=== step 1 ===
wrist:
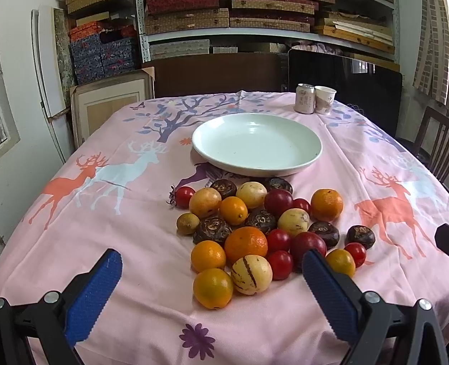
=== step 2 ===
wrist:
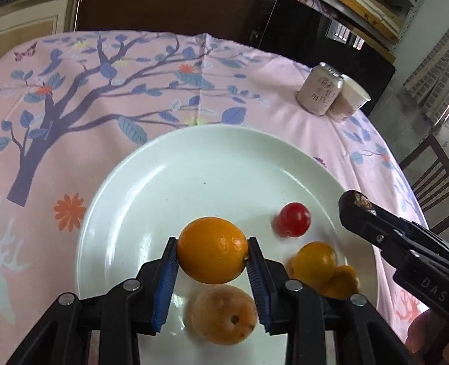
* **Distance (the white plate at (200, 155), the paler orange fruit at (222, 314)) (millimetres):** 134
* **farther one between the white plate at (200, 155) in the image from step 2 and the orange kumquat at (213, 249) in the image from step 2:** white plate
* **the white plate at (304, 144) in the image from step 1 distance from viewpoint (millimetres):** 436
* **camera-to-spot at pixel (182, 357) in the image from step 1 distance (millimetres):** 135
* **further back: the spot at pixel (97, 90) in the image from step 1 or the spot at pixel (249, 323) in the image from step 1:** spot at pixel (97, 90) in the image from step 1
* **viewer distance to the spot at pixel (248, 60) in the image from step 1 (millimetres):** 1246
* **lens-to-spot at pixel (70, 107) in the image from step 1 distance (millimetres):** 1277
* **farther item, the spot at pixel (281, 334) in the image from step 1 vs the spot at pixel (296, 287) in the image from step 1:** spot at pixel (296, 287) in the image from step 1
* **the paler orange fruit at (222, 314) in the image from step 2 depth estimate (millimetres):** 109
